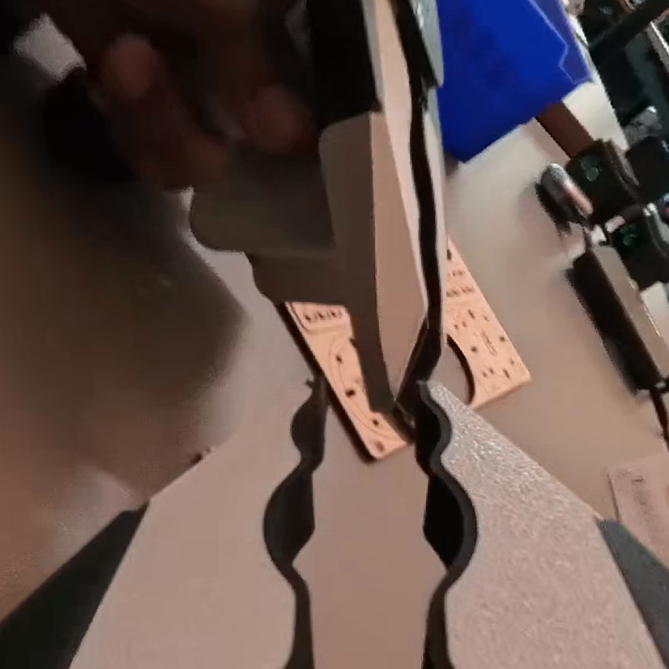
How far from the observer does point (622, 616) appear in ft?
0.233

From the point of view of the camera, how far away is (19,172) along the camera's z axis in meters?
0.218

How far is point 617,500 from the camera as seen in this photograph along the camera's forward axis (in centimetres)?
39.8

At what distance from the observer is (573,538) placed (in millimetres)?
85

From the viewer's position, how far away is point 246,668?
0.067 metres

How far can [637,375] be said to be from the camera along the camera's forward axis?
1.799 ft

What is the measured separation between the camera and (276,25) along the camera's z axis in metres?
0.189

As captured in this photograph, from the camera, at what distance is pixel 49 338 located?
0.625 ft

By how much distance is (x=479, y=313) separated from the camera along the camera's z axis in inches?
15.47
